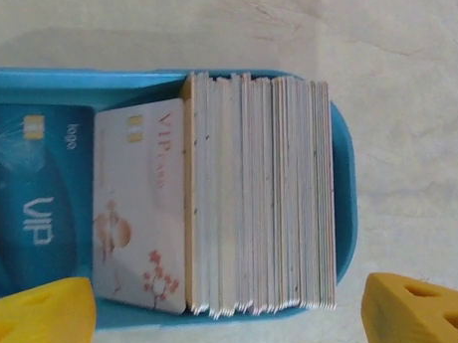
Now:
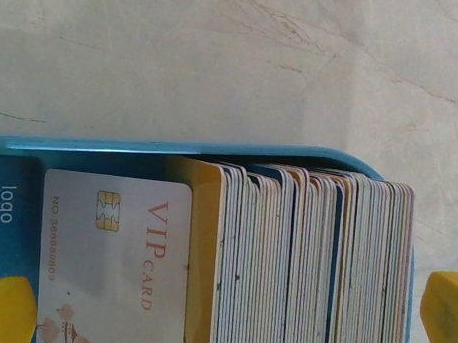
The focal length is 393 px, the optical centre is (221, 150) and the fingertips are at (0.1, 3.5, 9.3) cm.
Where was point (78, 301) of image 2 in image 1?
[118, 195]
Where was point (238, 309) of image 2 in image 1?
[210, 158]
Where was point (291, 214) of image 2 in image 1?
[239, 98]
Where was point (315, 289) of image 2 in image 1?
[261, 147]
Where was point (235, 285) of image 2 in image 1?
[206, 142]
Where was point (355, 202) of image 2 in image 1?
[285, 90]
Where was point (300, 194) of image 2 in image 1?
[244, 85]
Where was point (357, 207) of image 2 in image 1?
[287, 94]
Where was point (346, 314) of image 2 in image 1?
[287, 165]
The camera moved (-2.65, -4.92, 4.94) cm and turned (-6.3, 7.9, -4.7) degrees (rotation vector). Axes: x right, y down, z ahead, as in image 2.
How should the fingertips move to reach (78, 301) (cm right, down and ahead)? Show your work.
In image 1: (118, 195)
Lens distortion: small
With the camera's turn undone = (118, 195) rotated by (6.3, -7.9, 4.7) degrees = (57, 141)
Disparity in y = 141 - 301 = -160 px
Pixels from centre = 141 - 150 = -9 px
Depth = (focal length * move down - pixels from centre * move ahead) / disparity = (393 * (-4.92) - (-9) * 4.94) / (-160) = (-1933.56 - (-44.46)) / (-160) = -1889.1 / (-160) = 11.8 cm
Right of the camera = (x - centre x) * depth / focal length = (78 - 221) * 11.8 / 393 = -4.3 cm
Down from the camera = (y - centre y) * depth / focal length = (301 - 150) * 11.8 / 393 = 4.5 cm
Offset = (right, down, depth) - fingertips = (-4.3, 4.5, 11.8) - (0.1, 3.5, 9.3) = (-4.4, 1.0, 2.5) cm
Between the fingers? no
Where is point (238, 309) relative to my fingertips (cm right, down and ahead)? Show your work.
In image 1: (210, 158)
Lens distortion: small
With the camera's turn undone = (210, 158) rotated by (6.3, -7.9, 4.7) degrees = (156, 111)
Disparity in y = 111 - 309 = -198 px
Pixels from centre = 111 - 150 = -39 px
Depth = (focal length * move down - pixels from centre * move ahead) / disparity = (393 * (-4.92) - (-39) * 4.94) / (-198) = (-1933.56 - (-192.66)) / (-198) = -1740.9 / (-198) = 8.8 cm
Right of the camera = (x - centre x) * depth / focal length = (238 - 221) * 8.8 / 393 = 0.4 cm
Down from the camera = (y - centre y) * depth / focal length = (309 - 150) * 8.8 / 393 = 3.6 cm
Offset = (right, down, depth) - fingertips = (0.4, 3.6, 8.8) - (0.1, 3.5, 9.3) = (0.3, 0.1, -0.5) cm
Between the fingers? yes
